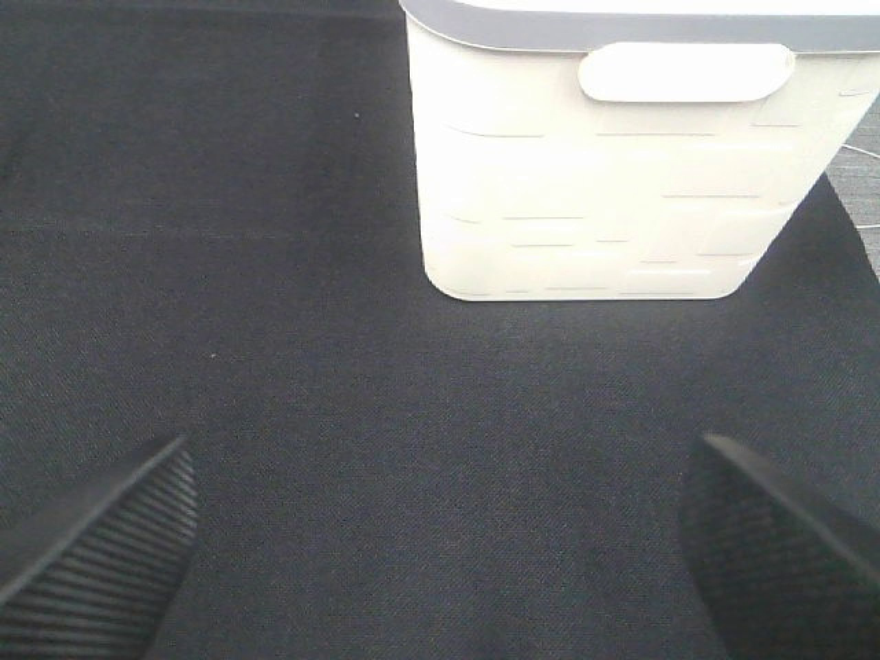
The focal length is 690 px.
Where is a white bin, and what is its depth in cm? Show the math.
Position in the image: (593, 178)
Edge pixels: (415, 150), (838, 150)
Size in pixels = 838 − 415 = 423 px
Real size ≈ 21.5 cm
Depth = focal length × real size / size in pixels = 690 × 21.5 / 423 = 35.1 cm
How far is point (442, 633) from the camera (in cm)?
32.8
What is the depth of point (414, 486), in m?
0.373
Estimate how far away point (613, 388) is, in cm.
41.7
